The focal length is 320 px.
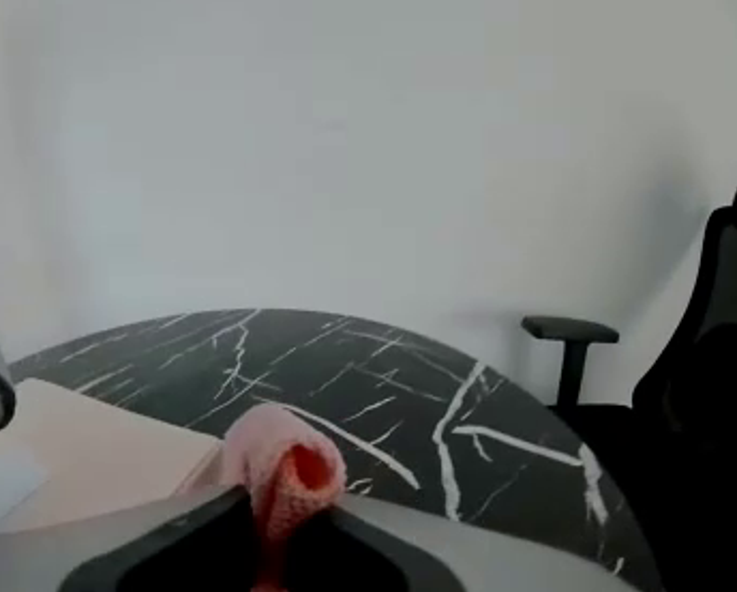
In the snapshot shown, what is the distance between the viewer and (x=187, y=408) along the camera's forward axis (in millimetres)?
271

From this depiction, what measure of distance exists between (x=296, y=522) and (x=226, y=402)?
9.75 inches

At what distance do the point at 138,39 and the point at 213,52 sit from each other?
0.820 ft

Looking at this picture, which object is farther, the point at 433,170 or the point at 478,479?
the point at 433,170

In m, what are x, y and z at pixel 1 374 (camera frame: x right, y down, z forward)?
(-0.164, 0.033, 0.084)

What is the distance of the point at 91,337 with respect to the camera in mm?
437

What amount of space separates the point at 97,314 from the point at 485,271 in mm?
1184

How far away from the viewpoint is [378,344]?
0.415 m

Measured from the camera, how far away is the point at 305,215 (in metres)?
0.753

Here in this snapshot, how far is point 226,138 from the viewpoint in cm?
70.2

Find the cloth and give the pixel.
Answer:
(279,470)

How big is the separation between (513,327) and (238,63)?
0.914 metres

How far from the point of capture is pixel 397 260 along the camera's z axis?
778mm

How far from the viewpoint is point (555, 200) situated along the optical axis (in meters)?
0.731

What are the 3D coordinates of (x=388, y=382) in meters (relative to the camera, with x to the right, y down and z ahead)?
(0.023, 0.087, 0.328)

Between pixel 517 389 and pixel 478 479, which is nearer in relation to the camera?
pixel 478 479

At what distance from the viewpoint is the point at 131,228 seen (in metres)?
0.765
